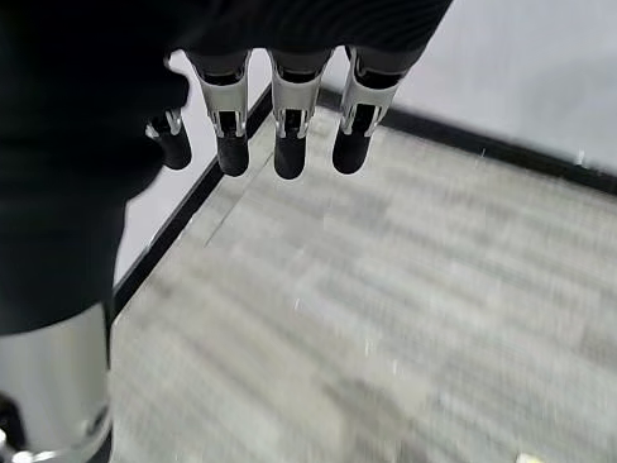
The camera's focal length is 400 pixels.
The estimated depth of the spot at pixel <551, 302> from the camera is 621 mm.
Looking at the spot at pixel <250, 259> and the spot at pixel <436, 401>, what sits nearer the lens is the spot at pixel <436, 401>.
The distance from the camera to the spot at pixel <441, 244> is 695 mm.
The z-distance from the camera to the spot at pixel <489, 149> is 713 mm.
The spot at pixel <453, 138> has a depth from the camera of 733 mm.
